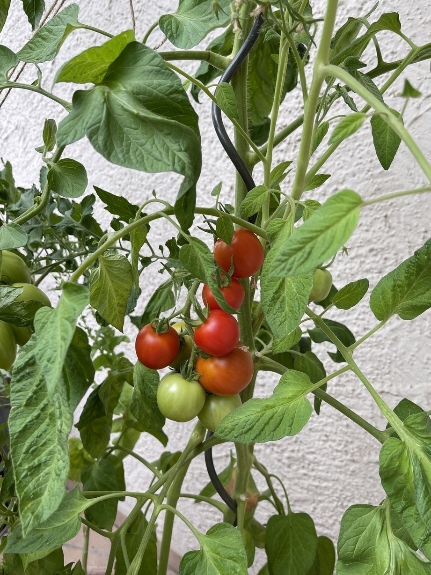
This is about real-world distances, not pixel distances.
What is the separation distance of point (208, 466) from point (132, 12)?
1.19ft

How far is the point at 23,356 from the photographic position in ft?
0.74

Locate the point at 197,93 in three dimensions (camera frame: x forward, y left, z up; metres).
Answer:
(0.42, 0.02, 0.17)

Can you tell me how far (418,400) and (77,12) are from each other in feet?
1.78

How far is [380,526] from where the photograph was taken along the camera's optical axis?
0.27 meters

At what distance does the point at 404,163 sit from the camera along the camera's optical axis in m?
0.54

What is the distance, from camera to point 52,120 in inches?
12.4

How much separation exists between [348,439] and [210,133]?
46cm

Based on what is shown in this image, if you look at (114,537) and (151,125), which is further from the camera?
(114,537)

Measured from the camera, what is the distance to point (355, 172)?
0.58m

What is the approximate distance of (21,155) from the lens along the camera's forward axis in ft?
3.03

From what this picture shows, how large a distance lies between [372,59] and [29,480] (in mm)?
521

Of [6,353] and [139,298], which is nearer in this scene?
[6,353]

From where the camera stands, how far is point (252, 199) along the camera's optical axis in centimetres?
27

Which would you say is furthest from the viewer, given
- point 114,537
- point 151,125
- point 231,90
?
point 114,537

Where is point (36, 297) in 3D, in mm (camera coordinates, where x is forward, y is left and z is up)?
(320, 118, -7)

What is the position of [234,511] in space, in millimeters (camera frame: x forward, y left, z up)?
(404, -16, -185)

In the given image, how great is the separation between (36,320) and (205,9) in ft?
0.66

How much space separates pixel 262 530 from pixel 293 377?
1.02 ft

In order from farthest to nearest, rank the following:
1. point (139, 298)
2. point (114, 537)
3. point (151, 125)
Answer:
point (139, 298), point (114, 537), point (151, 125)

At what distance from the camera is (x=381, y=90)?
0.31 m

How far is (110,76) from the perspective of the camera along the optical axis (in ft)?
0.70

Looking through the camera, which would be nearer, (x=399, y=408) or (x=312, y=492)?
(x=399, y=408)
